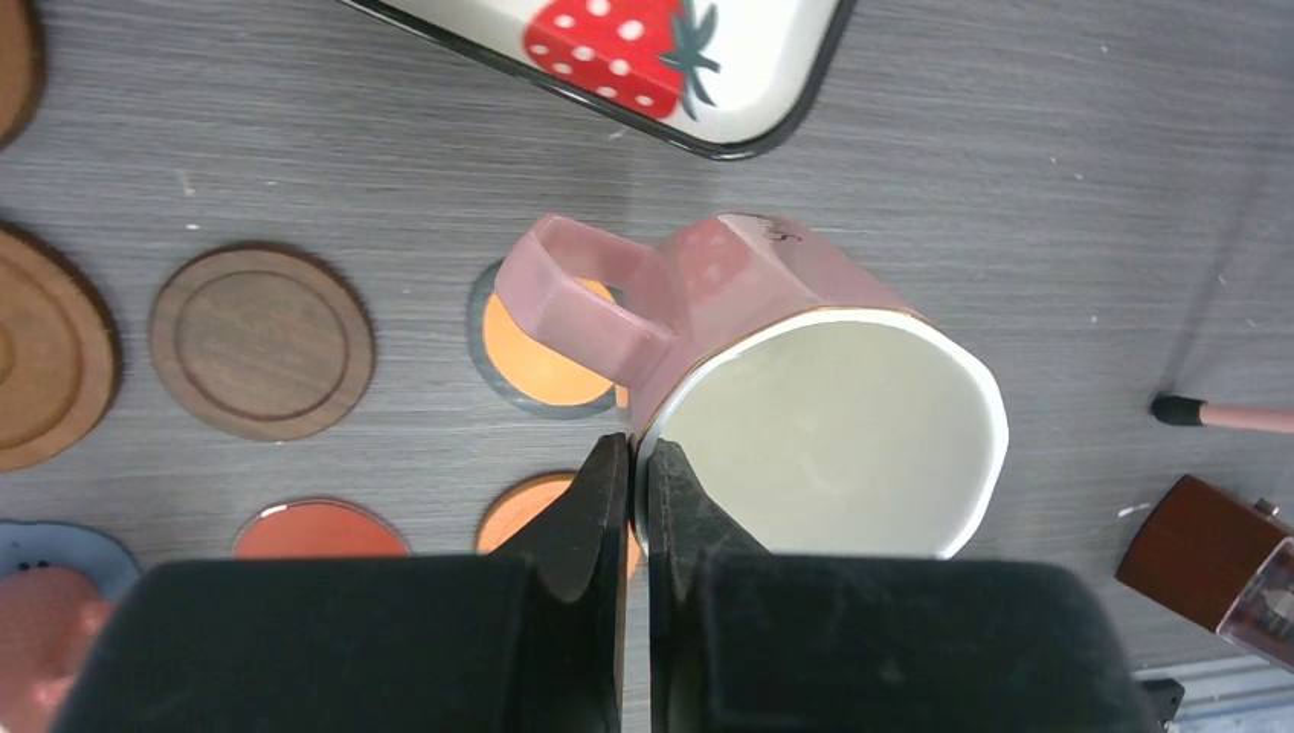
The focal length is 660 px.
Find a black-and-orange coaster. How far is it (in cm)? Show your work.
Pixel: (531, 374)
Edges: (470, 298), (581, 417)
Size in the image = √((581 − 470)² + (417 − 298)²) = 163 px
Physical size ≈ 8.2 cm
Depth = focal length × physical size / size in the image = 660 × 8.2 / 163 = 33.2 cm
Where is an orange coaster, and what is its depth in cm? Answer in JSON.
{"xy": [312, 527], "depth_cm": 32.5}
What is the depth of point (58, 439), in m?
0.28
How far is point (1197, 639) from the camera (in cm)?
54.4
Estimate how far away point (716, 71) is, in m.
0.30
